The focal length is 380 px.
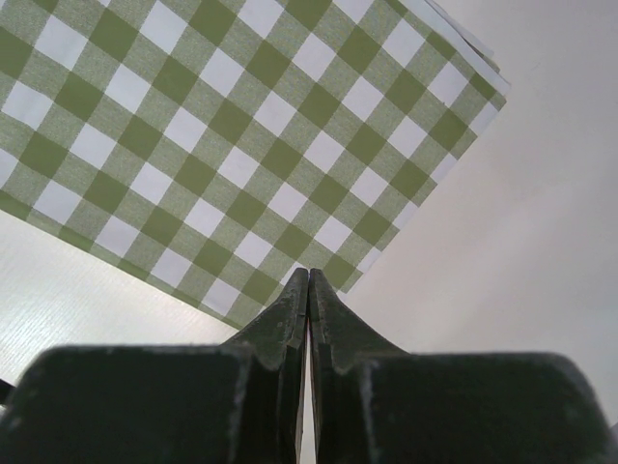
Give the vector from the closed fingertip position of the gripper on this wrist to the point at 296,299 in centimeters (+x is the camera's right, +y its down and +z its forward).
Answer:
(-0.2, 0.2, -4.3)

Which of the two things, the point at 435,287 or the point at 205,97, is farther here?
the point at 435,287

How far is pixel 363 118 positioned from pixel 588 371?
372 millimetres

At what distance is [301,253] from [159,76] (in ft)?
0.57

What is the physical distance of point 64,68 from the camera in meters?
0.26

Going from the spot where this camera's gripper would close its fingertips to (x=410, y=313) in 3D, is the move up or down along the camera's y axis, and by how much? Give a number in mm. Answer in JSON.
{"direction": "down", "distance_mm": 61}

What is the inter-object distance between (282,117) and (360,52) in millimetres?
76

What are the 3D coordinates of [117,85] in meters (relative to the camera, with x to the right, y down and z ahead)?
(-0.141, -0.106, 0.270)

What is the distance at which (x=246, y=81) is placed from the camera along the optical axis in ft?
0.92

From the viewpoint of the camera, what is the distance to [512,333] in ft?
1.25

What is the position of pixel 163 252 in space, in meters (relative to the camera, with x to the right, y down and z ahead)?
(-0.123, 0.017, 0.312)

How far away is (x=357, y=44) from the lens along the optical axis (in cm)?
28.2

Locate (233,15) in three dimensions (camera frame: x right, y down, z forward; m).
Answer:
(-0.056, -0.154, 0.266)

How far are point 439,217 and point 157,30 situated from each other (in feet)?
0.87

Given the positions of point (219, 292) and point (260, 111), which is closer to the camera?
point (260, 111)

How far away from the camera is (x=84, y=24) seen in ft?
0.84

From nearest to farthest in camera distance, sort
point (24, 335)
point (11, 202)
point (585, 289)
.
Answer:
point (11, 202) → point (24, 335) → point (585, 289)

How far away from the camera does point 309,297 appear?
0.376ft

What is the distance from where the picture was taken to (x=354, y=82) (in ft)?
0.95

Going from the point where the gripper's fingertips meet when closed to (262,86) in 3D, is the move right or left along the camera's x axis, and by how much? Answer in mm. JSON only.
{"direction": "left", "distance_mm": 36}

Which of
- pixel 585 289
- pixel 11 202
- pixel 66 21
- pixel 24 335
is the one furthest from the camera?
pixel 585 289

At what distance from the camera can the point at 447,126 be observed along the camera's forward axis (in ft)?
1.01

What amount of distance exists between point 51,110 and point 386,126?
0.25m

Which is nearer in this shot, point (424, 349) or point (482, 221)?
point (482, 221)

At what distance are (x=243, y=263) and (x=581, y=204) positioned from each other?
31.3cm

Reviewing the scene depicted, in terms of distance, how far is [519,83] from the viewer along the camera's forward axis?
1.001 ft

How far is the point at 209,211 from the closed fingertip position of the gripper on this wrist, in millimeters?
180
